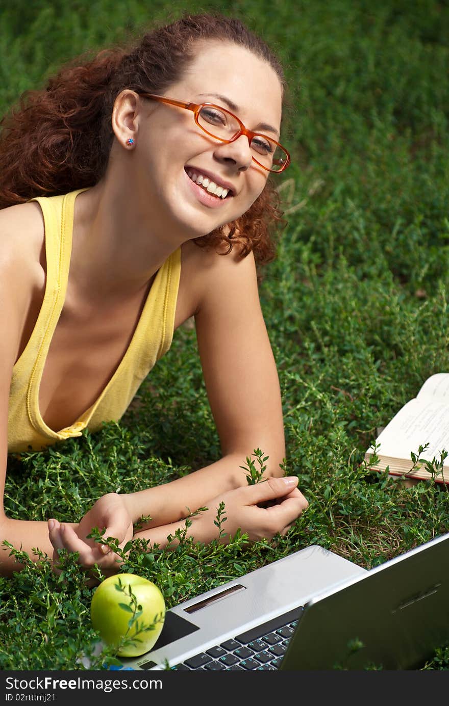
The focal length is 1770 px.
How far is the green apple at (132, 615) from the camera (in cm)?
170.3
